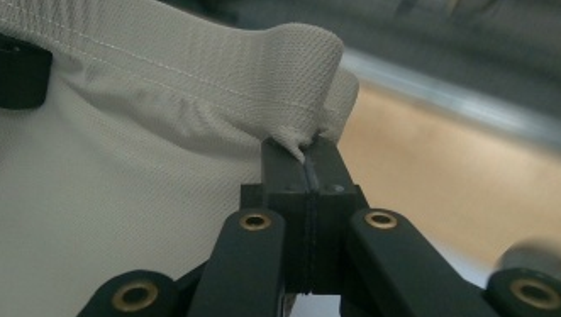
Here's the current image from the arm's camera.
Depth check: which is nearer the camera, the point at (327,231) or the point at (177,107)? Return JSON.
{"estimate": "point at (327,231)"}
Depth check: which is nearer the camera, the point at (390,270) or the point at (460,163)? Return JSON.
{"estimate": "point at (390,270)"}
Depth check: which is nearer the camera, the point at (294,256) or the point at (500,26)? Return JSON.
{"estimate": "point at (294,256)"}
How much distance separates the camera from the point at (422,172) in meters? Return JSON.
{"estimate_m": 0.238}
